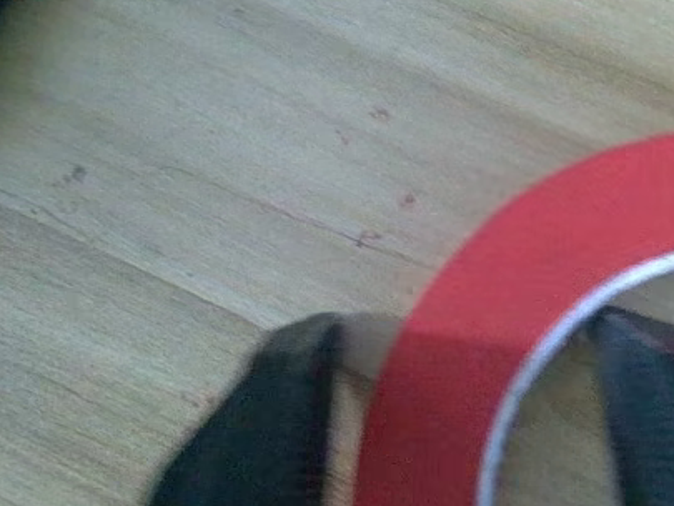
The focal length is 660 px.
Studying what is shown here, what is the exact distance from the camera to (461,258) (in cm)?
9.8

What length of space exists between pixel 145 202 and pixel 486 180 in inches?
2.24

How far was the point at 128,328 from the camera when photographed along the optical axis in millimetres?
111

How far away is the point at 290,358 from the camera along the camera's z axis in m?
0.086

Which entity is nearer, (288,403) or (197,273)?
(288,403)

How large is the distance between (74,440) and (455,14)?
0.312ft

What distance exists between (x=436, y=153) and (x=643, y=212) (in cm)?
3.4

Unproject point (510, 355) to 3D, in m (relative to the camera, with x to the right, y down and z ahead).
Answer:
(0.025, 0.015, 0.092)

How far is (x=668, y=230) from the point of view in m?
0.095

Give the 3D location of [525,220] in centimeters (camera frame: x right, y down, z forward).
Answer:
(2.9, -0.5, 9.8)

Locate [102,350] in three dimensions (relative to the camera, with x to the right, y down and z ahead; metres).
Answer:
(-0.039, 0.016, 0.111)

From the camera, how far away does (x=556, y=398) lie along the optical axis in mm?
101

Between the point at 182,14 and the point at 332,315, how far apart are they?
57 millimetres

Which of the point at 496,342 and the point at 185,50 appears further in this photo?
the point at 185,50

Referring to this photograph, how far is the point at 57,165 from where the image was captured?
0.114 meters

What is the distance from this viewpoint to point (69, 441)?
110mm

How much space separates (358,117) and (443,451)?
0.183 feet

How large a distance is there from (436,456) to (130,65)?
0.266 feet

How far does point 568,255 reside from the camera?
96mm

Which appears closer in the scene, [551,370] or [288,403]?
[288,403]

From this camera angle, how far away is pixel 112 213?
0.113m
